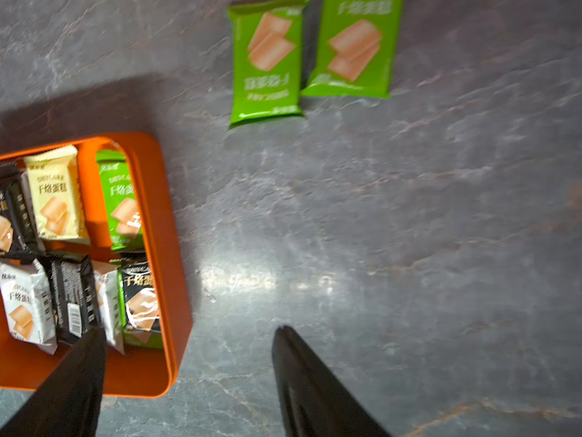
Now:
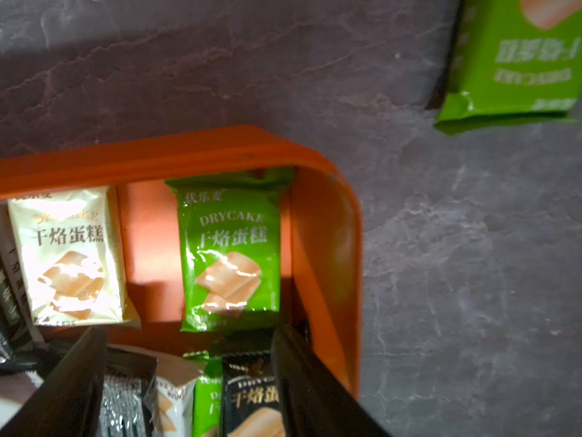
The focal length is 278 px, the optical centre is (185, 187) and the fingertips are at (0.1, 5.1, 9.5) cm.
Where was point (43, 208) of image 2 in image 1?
[41, 173]
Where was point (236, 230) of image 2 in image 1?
[127, 185]
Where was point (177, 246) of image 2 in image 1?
[102, 197]
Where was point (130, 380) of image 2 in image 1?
[76, 265]
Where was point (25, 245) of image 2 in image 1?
[34, 193]
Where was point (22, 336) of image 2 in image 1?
[32, 240]
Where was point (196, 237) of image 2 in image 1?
[108, 190]
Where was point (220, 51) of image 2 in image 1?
[121, 95]
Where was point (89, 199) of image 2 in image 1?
[60, 169]
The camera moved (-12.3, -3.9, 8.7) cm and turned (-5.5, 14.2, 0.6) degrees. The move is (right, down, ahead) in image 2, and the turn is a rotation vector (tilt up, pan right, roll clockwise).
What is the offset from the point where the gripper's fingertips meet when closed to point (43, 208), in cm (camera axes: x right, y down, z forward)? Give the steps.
Match in image 1: (41, 173)
Lens distortion: small
Without the rotation = (41, 173) rotated by (5.5, -14.2, -0.6) degrees = (-64, 143)
Disparity in x = -64 - 43 = -107 px
Pixels from centre = -64 - 185 = -249 px
Depth = (focal length * move right - pixels from centre * move ahead) / disparity = (278 * (-12.3) - (-249) * 8.7) / (-107) = (-3419.4 - (-2166.3)) / (-107) = -1253.1 / (-107) = 11.7 cm
Right of the camera = (x - centre x) * depth / focal length = (43 - 185) * 11.7 / 278 = -6.0 cm
Down from the camera = (y - centre y) * depth / focal length = (208 - 187) * 11.7 / 278 = 0.9 cm
From the fingertips = (right, down, depth) - fingertips = (-6.0, 0.9, 11.7) - (0.1, 5.1, 9.5) = (-6.1, -4.2, 2.2) cm
Is that point where the fingertips would close? no
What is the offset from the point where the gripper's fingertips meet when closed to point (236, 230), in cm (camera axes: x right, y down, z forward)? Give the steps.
Match in image 1: (127, 185)
Lens distortion: small
Without the rotation = (127, 185) rotated by (5.5, -14.2, -0.6) degrees = (49, 158)
Disparity in x = 49 - 236 = -187 px
Pixels from centre = 49 - 185 = -136 px
Depth = (focal length * move right - pixels from centre * move ahead) / disparity = (278 * (-12.3) - (-136) * 8.7) / (-187) = (-3419.4 - (-1183.2)) / (-187) = -2236.2 / (-187) = 12.0 cm
Right of the camera ≈ 2.2 cm
Down from the camera ≈ 1.7 cm
From the fingertips = (right, down, depth) - fingertips = (2.2, 1.7, 12.0) - (0.1, 5.1, 9.5) = (2.1, -3.4, 2.5) cm
Is that point where the fingertips would close? no
